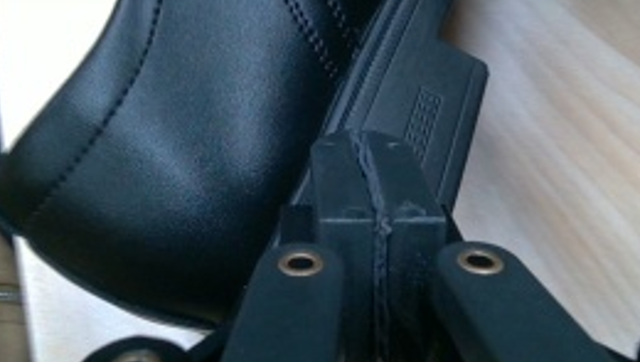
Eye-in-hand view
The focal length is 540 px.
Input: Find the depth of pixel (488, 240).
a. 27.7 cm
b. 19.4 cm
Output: b
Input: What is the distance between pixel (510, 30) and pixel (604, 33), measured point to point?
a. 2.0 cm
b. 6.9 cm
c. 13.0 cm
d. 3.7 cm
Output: d
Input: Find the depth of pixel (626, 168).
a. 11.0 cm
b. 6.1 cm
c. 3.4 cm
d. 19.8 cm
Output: d
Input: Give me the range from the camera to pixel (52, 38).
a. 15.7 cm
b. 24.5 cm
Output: b
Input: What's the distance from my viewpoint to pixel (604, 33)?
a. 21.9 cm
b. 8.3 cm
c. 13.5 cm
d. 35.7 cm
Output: a
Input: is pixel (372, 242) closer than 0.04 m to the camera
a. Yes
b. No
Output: b
